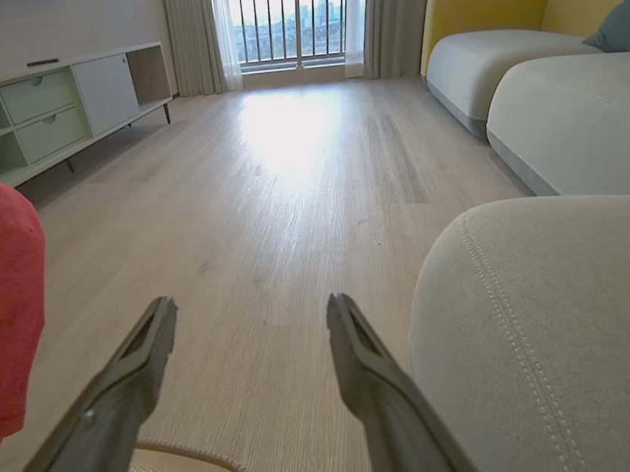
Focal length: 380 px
From where the camera stands, is pixel x=606, y=57 or pixel x=140, y=122 closer?
Pixel x=606, y=57, it seems.

Relative to the camera, is pixel x=628, y=311 farther off than pixel x=354, y=22?
No.

Depth of pixel x=442, y=74 from the viewer? Give it in cm.
I'd say 220 cm.

whether pixel x=321, y=242 is farther from the viewer than pixel x=84, y=166
No.

Using depth, how far is pixel x=628, y=311 from pixel x=442, y=74? Give it in cm.
About 216 cm apart.

Using depth, how far is pixel x=606, y=57 from pixel x=321, y=242? Give it in cm.
I'd say 103 cm.

